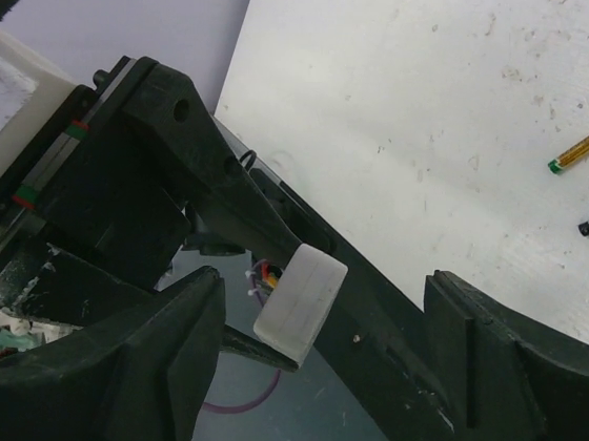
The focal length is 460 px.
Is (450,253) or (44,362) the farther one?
(450,253)

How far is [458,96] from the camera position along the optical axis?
409 millimetres

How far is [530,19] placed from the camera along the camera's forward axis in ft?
1.17

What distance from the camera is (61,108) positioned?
0.15 metres

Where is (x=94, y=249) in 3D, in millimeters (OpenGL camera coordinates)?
(-69, -10, -165)

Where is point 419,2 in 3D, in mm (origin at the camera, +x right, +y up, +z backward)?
(126, 220, -447)

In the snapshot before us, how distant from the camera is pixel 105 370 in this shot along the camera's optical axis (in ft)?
0.24

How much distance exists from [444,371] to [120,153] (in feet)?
0.40

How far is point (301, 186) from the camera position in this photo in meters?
0.59

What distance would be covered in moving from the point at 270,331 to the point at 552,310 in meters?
0.28

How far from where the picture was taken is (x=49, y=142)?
5.75 inches

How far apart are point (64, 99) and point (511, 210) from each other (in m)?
0.33

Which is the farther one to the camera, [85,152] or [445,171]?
[445,171]

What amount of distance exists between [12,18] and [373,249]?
0.53 metres

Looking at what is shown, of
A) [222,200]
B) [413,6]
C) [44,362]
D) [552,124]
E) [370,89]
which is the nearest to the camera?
[44,362]

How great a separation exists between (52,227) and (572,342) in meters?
0.14

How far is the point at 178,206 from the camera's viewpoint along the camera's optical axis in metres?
0.21

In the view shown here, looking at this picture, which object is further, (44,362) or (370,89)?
(370,89)

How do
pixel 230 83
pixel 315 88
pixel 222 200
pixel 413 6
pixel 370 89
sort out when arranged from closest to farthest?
1. pixel 222 200
2. pixel 413 6
3. pixel 370 89
4. pixel 315 88
5. pixel 230 83

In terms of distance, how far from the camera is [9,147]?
137 millimetres

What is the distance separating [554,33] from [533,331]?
34.5cm

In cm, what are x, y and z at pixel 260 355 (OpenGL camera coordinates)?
(-1.3, -5.5, -18.9)

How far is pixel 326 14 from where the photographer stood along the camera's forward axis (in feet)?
1.84
